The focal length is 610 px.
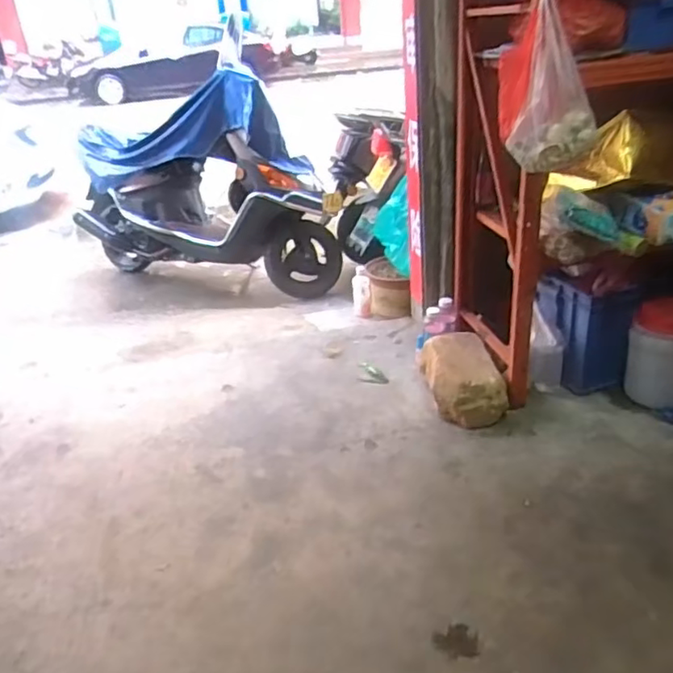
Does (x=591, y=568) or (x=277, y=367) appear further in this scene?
(x=277, y=367)

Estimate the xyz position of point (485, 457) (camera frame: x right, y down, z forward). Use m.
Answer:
(0.392, 0.317, 1.598)

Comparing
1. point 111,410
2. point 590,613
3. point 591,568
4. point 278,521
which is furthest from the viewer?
point 111,410

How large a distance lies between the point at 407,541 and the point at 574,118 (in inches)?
38.58

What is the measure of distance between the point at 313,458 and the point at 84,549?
59.1 cm

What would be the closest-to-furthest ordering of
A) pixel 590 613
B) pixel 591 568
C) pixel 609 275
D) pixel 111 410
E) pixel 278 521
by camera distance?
pixel 590 613 → pixel 591 568 → pixel 278 521 → pixel 609 275 → pixel 111 410

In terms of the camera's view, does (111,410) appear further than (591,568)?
Yes

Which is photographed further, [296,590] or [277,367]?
[277,367]

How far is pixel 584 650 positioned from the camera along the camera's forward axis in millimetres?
1115

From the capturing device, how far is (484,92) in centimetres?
168.3

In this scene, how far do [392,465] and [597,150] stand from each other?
3.283ft

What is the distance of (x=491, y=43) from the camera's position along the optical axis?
63.60 inches

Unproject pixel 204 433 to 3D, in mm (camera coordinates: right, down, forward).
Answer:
(-394, 291, 1832)

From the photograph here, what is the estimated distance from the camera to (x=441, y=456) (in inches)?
64.53

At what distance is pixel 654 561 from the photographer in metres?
1.302

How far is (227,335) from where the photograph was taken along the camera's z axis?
8.271 feet

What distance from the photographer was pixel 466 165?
6.155ft

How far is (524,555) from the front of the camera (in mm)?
1343

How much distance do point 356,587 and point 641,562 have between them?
621 millimetres

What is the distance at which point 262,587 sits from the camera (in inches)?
50.37

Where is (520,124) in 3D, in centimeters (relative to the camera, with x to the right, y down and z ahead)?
(40.1, -46.0, 130.9)

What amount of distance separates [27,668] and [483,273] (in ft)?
5.217

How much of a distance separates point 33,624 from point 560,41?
1.625 m
